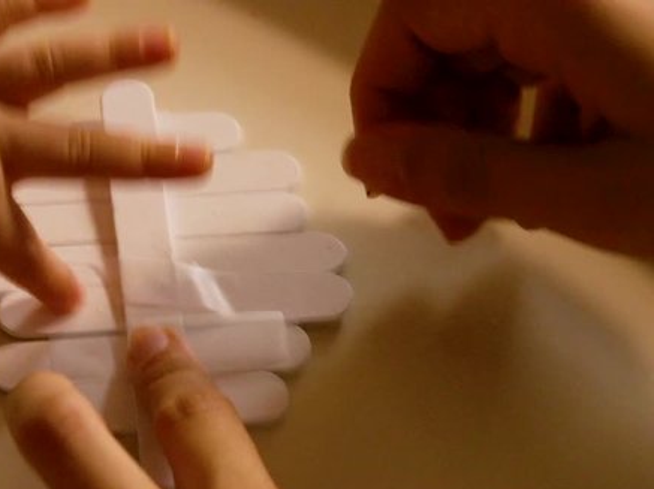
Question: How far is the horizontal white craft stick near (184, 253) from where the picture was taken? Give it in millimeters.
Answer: 743 millimeters

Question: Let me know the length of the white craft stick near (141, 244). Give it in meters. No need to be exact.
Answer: 0.15 meters

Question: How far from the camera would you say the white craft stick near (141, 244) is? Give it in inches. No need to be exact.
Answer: 29 inches

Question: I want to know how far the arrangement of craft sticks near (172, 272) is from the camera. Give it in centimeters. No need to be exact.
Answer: 73 centimeters

